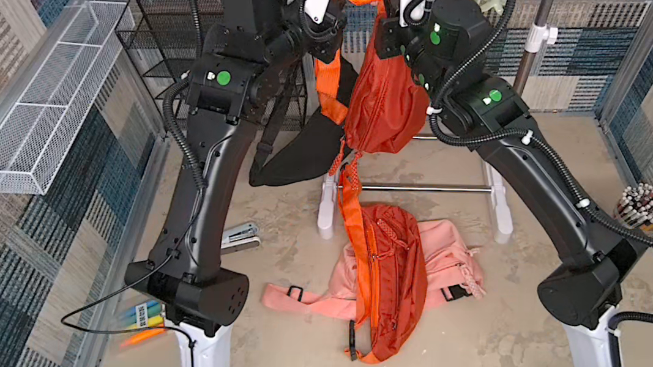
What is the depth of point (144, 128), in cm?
119.8
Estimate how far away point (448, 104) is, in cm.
54.4
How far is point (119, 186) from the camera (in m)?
1.072
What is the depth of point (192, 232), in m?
0.482
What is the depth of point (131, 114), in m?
1.132
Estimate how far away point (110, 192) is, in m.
1.032
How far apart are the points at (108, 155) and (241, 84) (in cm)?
70.2
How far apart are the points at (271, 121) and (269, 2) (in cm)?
40.8
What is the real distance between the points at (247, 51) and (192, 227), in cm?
20.1
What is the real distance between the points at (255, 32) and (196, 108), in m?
0.104
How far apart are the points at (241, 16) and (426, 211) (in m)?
0.672
